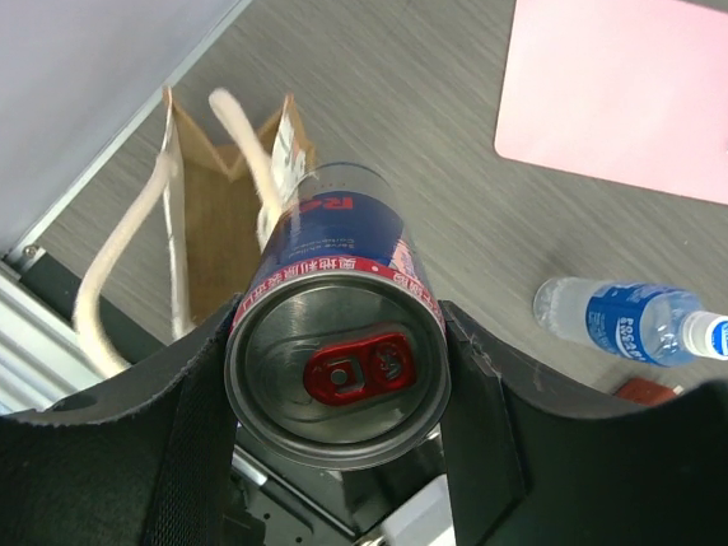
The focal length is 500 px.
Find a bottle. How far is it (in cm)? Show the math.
Position in the image: (642, 322)
Edges: (632, 358), (646, 283)
Size in pixels = sqrt((646 - 632)^2 + (358 - 283)^2) = 76 px
Physical size ≈ 6.0 cm
Distance from the camera = focal length * physical size / size in pixels = 500 * 6.0 / 76 = 39.5 cm
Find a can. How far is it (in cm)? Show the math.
Position in the image: (336, 360)
Edges: (253, 280), (447, 366)
Size in pixels = sqrt((447 - 253)^2 + (366 - 280)^2) = 212 px
Physical size ≈ 4.9 cm
Distance from the camera = focal length * physical size / size in pixels = 500 * 4.9 / 212 = 11.6 cm
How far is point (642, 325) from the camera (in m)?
0.371
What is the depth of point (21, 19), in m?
0.299
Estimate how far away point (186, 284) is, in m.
0.475
